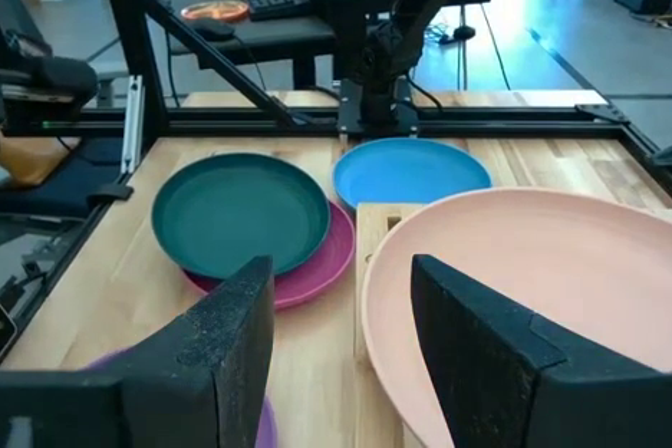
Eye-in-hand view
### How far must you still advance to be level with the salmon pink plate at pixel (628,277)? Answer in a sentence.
In the pointing direction, the distance still to close between the jaws and the salmon pink plate at pixel (628,277) is 12.3cm.

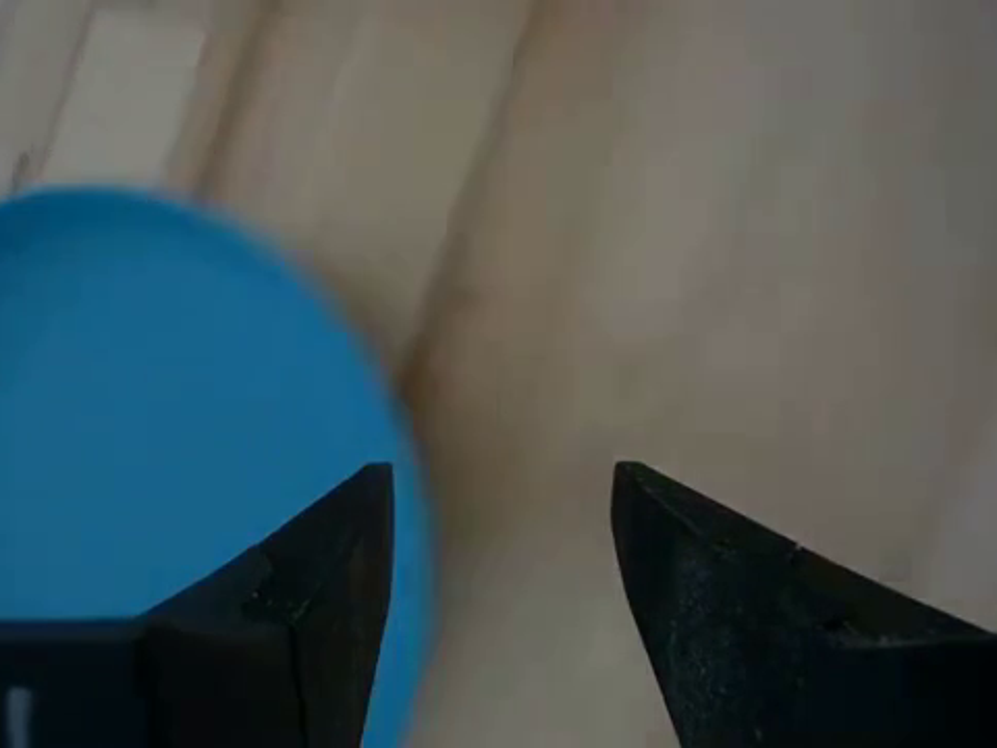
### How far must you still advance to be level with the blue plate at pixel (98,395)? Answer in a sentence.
In the pointing direction, the distance still to close between the jaws and the blue plate at pixel (98,395) is 9.3cm.

